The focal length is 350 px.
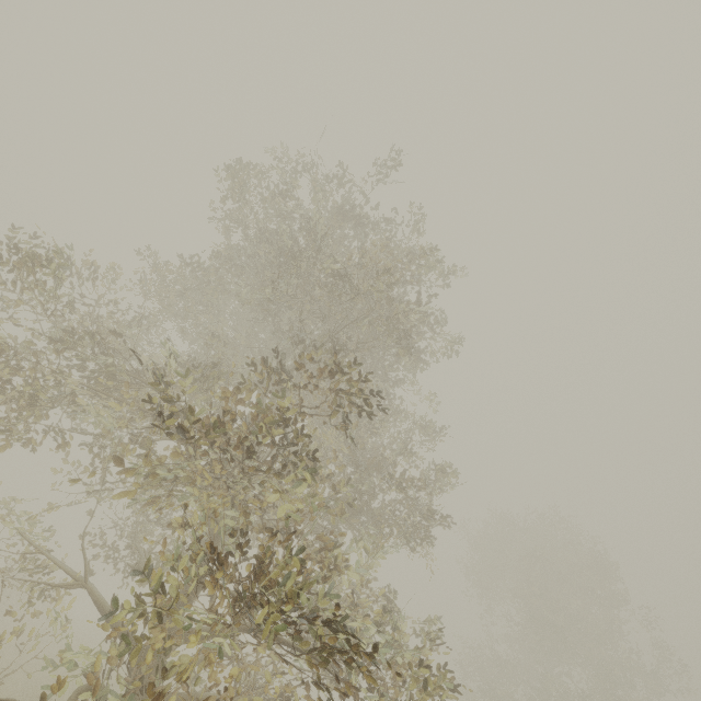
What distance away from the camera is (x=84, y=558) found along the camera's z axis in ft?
20.4

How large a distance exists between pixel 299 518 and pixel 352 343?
291 inches

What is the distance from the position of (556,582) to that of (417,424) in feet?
82.2

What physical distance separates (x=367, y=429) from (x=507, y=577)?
33.3m

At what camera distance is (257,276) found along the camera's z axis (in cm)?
959

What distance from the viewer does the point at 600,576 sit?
24.2 metres

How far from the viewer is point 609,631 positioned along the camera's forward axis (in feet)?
76.7

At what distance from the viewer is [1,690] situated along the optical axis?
39.0ft

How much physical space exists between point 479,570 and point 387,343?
2987 centimetres

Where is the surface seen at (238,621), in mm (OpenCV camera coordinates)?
(-1139, 2749, 3555)

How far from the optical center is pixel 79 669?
16469mm

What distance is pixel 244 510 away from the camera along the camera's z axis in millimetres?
4336

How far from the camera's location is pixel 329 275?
8703 millimetres

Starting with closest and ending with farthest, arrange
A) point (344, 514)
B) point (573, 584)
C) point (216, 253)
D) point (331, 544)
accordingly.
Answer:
point (331, 544), point (344, 514), point (216, 253), point (573, 584)

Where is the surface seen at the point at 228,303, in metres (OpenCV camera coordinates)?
(-4.38, -1.67, 12.57)

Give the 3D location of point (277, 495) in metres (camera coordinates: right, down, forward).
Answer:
(-0.73, 1.45, 3.51)

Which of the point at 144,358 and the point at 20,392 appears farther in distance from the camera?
the point at 144,358

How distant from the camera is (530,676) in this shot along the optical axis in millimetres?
26438

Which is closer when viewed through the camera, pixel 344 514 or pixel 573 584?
pixel 344 514

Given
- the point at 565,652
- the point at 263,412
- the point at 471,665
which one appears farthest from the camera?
the point at 471,665

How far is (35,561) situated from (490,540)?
107ft

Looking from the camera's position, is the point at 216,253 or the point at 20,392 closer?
the point at 20,392
